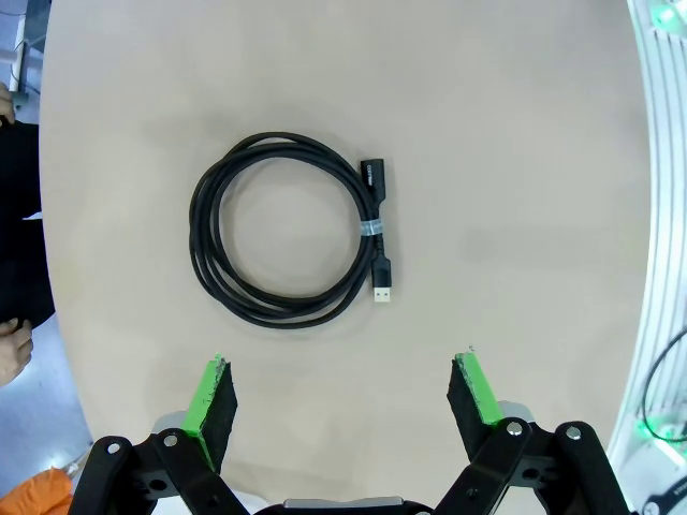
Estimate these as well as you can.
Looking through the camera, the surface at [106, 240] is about 31.9 cm away.
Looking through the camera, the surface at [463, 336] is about 30.9 cm away.
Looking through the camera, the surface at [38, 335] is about 140.6 cm away.
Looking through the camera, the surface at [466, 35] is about 26.2 cm away.
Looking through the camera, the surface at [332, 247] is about 30.4 cm away.
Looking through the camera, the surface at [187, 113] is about 29.1 cm away.
